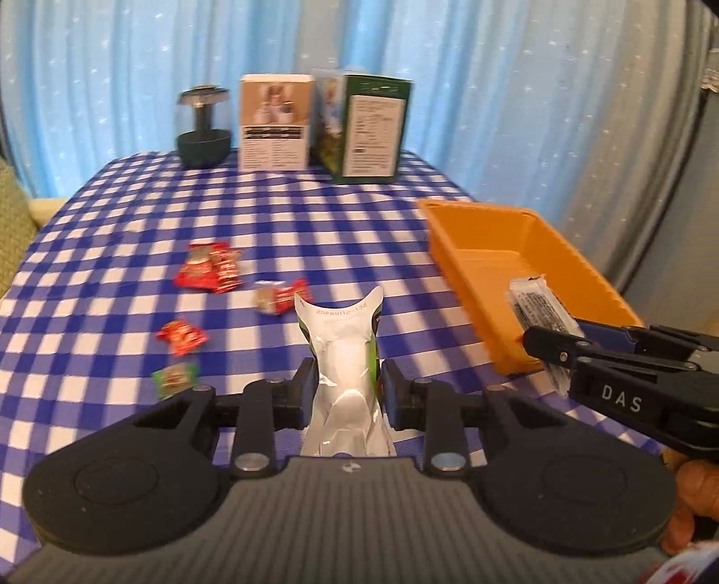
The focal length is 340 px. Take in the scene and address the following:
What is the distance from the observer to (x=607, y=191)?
0.90m

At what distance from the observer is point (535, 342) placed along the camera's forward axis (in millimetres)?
172

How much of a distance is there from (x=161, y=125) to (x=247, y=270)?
77.5 centimetres

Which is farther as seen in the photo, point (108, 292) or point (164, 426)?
point (108, 292)

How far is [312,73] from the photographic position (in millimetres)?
641

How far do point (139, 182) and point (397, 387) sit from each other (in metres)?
0.64

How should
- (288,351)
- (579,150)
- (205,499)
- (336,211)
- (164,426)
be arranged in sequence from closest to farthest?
(205,499) < (164,426) < (288,351) < (336,211) < (579,150)

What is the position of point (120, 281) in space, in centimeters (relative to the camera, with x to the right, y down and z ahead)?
(-26.8, -0.3, 32.6)

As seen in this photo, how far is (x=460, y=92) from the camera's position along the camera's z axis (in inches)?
31.08

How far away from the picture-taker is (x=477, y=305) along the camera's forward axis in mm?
307

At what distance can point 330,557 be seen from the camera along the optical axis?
0.04 metres

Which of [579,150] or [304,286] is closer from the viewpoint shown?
[304,286]

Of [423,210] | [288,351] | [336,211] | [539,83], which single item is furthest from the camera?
[539,83]

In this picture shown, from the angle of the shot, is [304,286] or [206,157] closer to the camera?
[304,286]

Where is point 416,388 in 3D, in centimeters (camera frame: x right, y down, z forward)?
(2.1, 3.3, 10.0)

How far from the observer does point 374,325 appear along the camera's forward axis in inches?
6.42

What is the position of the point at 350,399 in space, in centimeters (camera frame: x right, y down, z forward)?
(0.0, 4.6, 12.9)

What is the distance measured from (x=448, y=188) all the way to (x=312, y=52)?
1.474ft

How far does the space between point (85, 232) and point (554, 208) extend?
1293 mm

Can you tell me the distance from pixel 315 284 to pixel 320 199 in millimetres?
207

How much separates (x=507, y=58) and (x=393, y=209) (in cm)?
62.1

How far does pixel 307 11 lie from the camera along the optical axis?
0.58 m

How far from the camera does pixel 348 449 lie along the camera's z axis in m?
0.12
